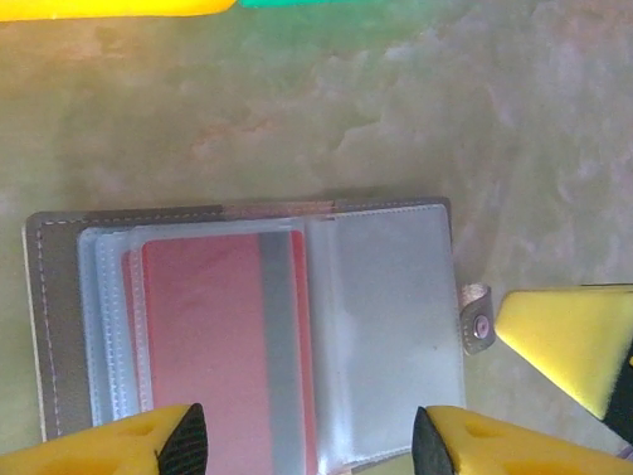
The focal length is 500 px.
Work out how much farther the point at 447,401 lies from the camera than the flat grey card holder at 59,320 does.
1) 32 millimeters
2) 68 millimeters
3) 47 millimeters
-> 2)
Which has the larger depth value, the point at 467,460 or the red plastic card at 217,358?
1) the point at 467,460
2) the red plastic card at 217,358
-> 2)
How far back from the lens is the point at 33,301?
1) 133 millimeters
2) 28 millimeters
3) 48 millimeters
4) 80 millimeters
-> 1)
camera to the point at 472,243 distance pls
1) 235 millimeters
2) 110 millimeters
-> 1)
Depth difference? the point at 334,198 vs. the point at 64,258.
1) 54 millimeters
2) 89 millimeters
3) 147 millimeters
4) 243 millimeters
-> 1)
Tell me the distance between the flat grey card holder at 59,320 and the red plastic card at 217,358.
1) 28 millimeters
2) 46 millimeters
-> 2)
Along the viewing direction, how far away is the point at 54,350?
1) 136 millimeters
2) 64 millimeters
-> 1)
